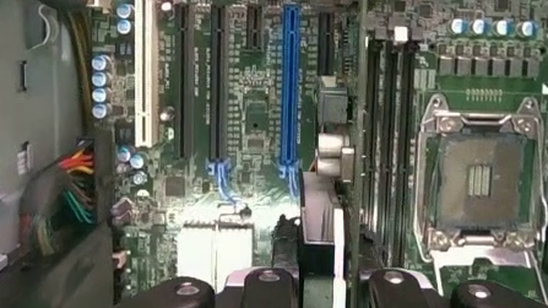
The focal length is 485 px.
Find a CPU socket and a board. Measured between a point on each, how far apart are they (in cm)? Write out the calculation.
CPU socket: pixel (476, 181), depth ~ 29.1 cm
Board: pixel (483, 34), depth ~ 28.2 cm
Offset across the image ~ 8.7 cm
Depth offset = 29.1 - 28.2 = 0.9 cm
Distance = sqrt(offset across the image**2 + depth offset**2) = sqrt(8.7**2 + 0.9**2) = 8.7 cm
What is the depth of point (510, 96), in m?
0.29
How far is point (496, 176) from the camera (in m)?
0.29
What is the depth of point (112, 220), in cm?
27.9
